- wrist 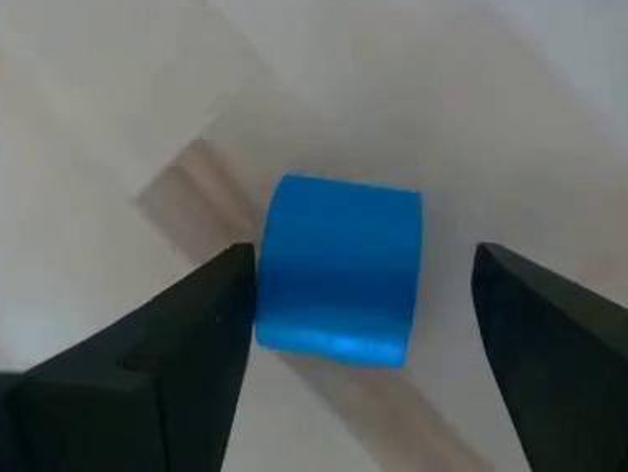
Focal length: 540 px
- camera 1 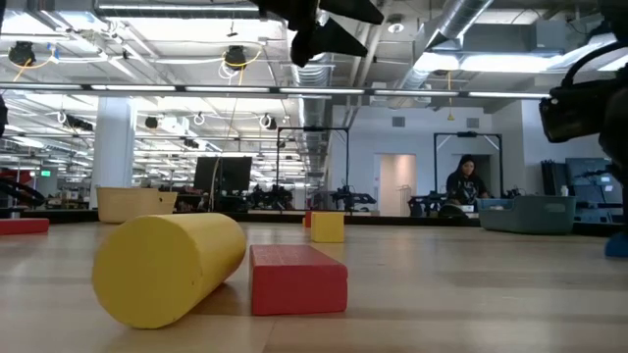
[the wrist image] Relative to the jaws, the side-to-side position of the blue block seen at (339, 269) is 0.006 metres to the left.
